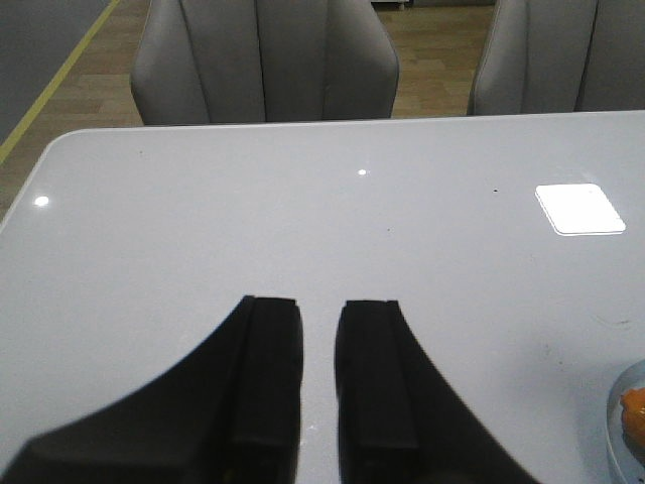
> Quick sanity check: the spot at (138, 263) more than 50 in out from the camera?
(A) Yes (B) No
B
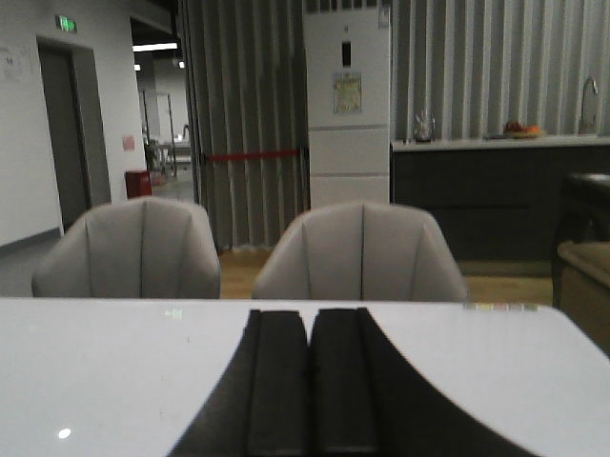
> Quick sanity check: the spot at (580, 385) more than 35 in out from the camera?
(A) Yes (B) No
B
